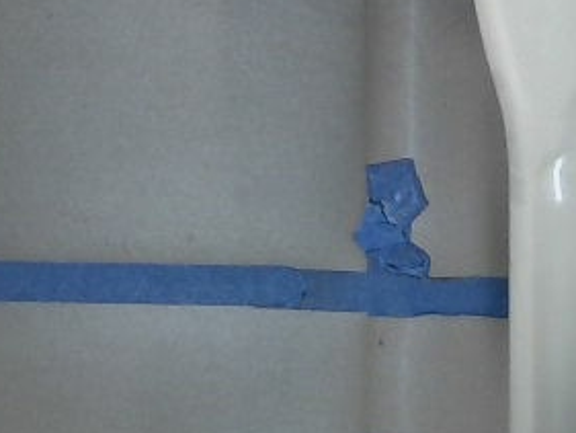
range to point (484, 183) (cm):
20.5
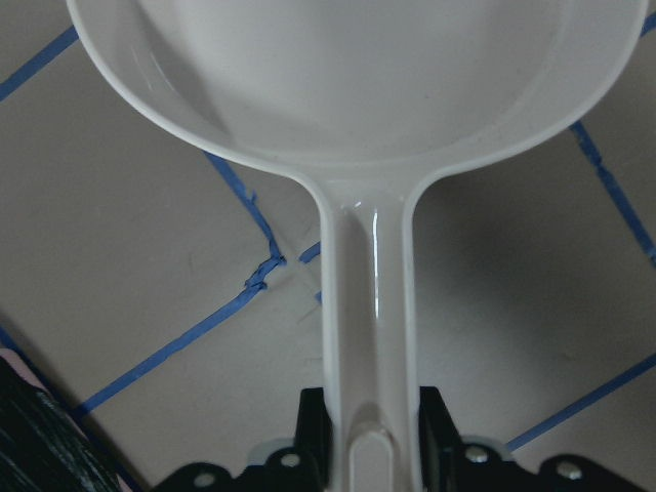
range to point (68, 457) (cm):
37.0
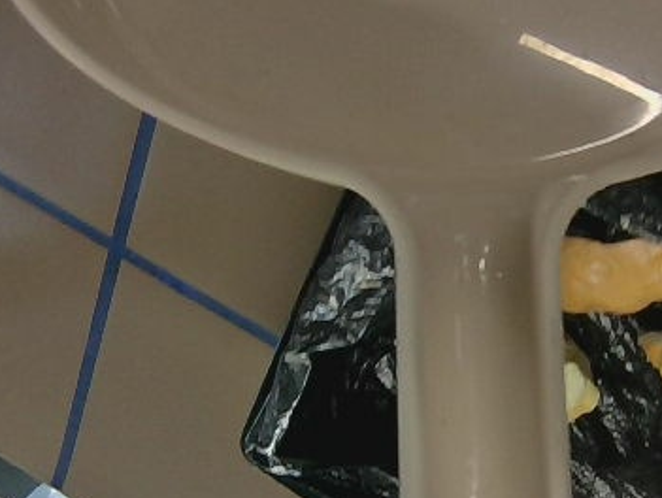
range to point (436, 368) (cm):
14.8
